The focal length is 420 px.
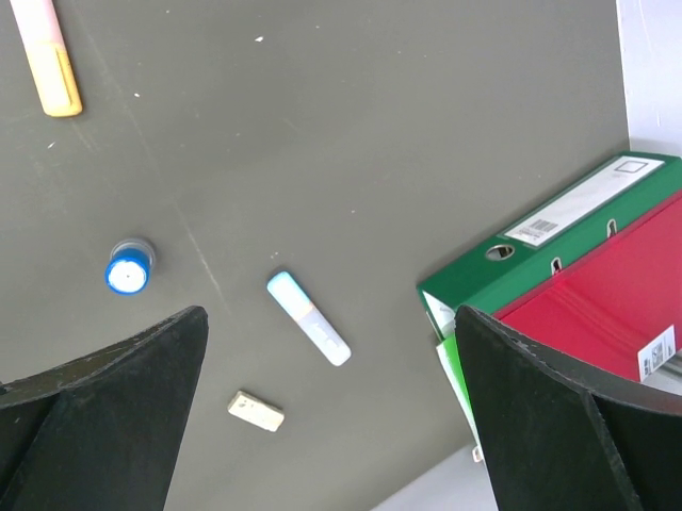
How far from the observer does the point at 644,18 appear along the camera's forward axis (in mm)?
450

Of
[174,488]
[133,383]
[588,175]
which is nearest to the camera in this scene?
[133,383]

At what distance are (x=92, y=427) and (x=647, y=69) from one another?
608mm

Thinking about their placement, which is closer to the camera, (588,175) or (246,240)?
(246,240)

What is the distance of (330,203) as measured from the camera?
39.4 centimetres

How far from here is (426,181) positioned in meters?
0.426

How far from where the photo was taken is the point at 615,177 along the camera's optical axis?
464 millimetres

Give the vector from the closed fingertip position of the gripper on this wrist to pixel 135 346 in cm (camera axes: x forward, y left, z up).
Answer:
(-4.7, 4.7, -0.1)

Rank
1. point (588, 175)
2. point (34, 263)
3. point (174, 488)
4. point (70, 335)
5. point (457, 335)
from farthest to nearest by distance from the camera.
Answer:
point (588, 175), point (174, 488), point (70, 335), point (34, 263), point (457, 335)

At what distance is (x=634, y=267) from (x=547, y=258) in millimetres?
140

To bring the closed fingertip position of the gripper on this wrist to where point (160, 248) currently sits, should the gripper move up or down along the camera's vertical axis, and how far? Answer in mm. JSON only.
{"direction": "up", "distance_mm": 29}

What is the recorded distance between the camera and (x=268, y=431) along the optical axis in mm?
427

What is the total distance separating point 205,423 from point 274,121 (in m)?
0.289

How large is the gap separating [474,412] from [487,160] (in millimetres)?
372

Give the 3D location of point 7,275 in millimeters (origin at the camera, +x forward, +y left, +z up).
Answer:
(313, 253, -12)

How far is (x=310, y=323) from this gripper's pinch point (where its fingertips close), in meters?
0.254

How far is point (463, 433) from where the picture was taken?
20.91 inches

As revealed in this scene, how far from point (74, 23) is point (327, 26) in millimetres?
192

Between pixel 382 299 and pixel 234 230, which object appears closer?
pixel 234 230

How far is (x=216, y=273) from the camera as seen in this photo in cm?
37.0

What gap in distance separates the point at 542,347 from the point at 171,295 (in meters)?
0.324

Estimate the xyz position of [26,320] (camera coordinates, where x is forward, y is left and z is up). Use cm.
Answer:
(32.5, 24.8, -4.9)

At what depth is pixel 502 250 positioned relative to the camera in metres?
0.436

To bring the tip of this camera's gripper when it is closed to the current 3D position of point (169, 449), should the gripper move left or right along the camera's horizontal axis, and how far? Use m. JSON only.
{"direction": "left", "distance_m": 0.044}

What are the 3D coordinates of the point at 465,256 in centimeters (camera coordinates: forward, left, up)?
(45.7, -13.6, 0.3)

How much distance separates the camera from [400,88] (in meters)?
0.393

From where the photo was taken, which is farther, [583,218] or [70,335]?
[583,218]
